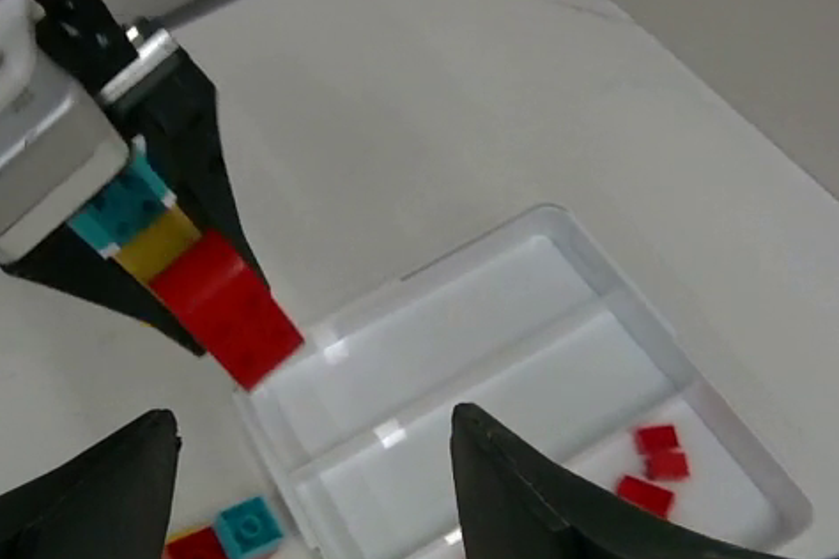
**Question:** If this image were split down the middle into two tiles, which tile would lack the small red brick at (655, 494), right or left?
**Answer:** Left

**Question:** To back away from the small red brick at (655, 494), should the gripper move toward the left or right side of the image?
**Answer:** Left

